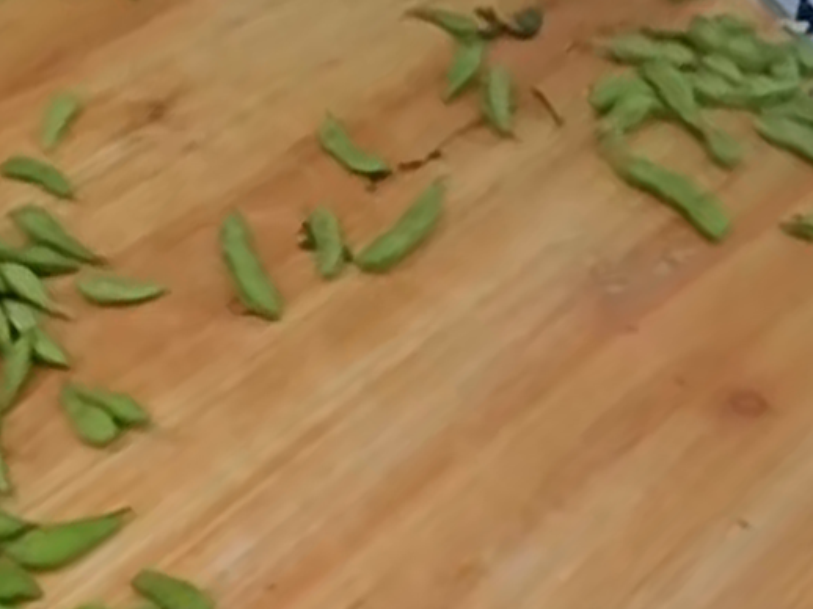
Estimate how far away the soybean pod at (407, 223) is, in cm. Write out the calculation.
Endpoints: (357, 266), (445, 185)
Physical size ≈ 4.6 cm
Size in pixels = √((445 − 357)² + (266 − 185)²) = 120 px
Focal length ≈ 1210 px
Distance = focal length × physical size ÷ size in pixels = 1210 × 4.6 ÷ 120 = 46.4 cm
